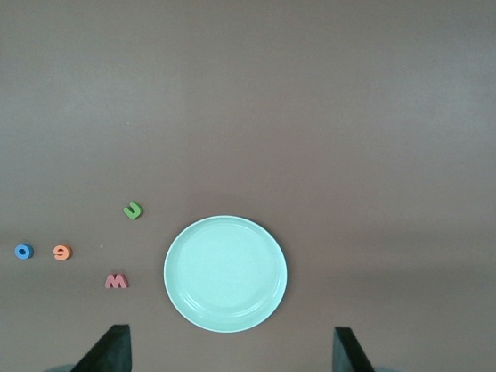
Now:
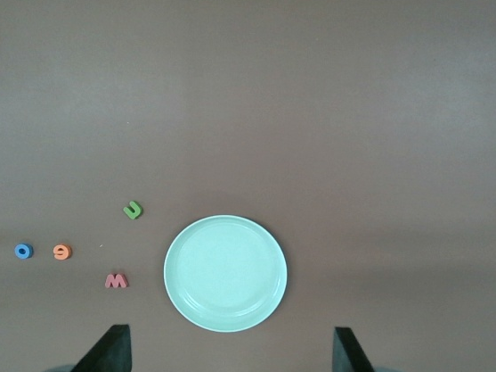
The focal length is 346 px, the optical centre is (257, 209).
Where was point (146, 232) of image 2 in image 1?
[146, 232]
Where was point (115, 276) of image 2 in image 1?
[115, 276]
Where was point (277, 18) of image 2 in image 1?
[277, 19]
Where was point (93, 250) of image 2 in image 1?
[94, 250]
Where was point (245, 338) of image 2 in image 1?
[245, 338]
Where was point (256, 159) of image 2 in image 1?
[256, 159]
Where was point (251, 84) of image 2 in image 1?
[251, 84]
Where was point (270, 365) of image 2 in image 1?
[270, 365]
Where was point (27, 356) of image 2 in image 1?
[27, 356]
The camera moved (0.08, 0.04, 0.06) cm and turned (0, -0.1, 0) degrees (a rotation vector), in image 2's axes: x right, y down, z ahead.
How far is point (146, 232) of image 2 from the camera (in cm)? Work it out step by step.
Same point in image 1: (146, 232)
Lens distortion: small
Without the rotation = (146, 232) rotated by (0, 0.1, 0) degrees = (147, 232)
Shift in x = 147 - 146 = 1 px, too small to triangulate
Depth ≈ 57.0 cm
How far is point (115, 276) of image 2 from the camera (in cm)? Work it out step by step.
Same point in image 1: (115, 276)
Lens distortion: small
Without the rotation = (115, 276) rotated by (0, 0.1, 0) degrees = (116, 276)
Shift in x = 116 - 115 = 1 px, too small to triangulate
Depth ≈ 58.3 cm
